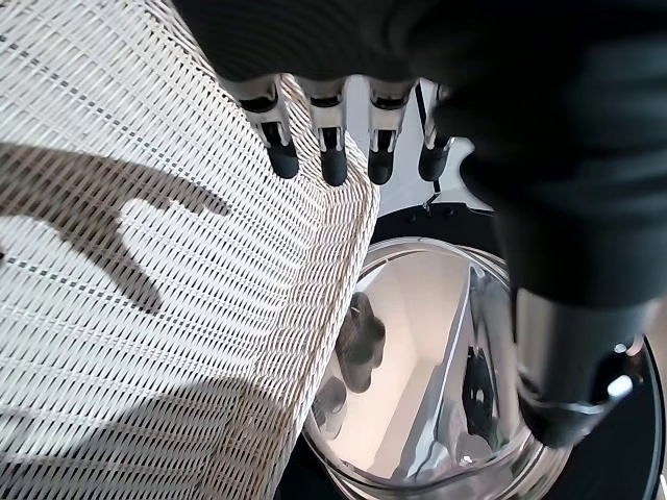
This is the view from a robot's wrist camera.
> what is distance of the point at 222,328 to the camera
About 28.6 centimeters.
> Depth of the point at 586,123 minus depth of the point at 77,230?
About -15.5 centimeters.
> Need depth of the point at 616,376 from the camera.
About 6.7 centimeters.
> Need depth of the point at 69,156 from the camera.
About 19.6 centimeters.
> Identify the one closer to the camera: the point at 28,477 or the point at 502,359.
The point at 28,477.
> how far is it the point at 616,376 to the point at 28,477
About 29.3 centimeters.
